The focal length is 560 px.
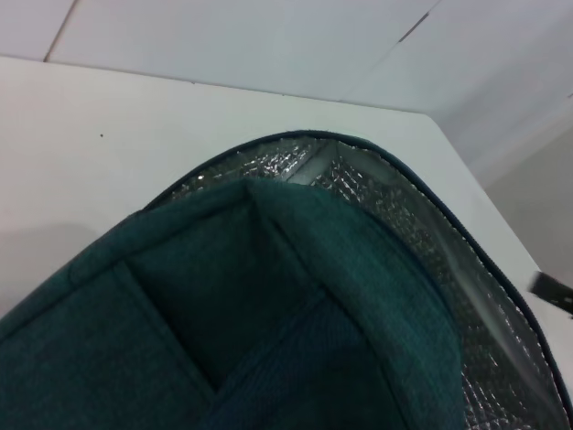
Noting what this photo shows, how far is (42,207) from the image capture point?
36.0 centimetres

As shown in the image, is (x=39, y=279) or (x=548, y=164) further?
(x=548, y=164)

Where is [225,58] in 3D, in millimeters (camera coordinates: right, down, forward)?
(-57, -148, 527)

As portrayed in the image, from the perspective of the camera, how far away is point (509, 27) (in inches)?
29.43

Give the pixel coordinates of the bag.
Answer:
(267, 296)

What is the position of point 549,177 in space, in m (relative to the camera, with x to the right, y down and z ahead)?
(0.710, -0.100, 1.530)

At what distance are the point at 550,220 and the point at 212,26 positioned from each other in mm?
1345

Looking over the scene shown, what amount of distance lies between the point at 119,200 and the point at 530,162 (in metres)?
1.395

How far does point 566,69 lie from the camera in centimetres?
100.5

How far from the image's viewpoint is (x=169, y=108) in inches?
19.73

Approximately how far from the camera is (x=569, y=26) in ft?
2.757

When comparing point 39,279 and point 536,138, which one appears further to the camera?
point 536,138

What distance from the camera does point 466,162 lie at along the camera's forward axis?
1.282 m

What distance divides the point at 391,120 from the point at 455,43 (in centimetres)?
14.7

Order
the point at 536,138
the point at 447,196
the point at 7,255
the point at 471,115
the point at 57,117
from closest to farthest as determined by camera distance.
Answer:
1. the point at 7,255
2. the point at 57,117
3. the point at 447,196
4. the point at 471,115
5. the point at 536,138

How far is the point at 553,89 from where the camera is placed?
107.7 centimetres

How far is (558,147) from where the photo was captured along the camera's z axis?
1501 mm

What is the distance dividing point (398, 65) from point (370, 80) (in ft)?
0.126
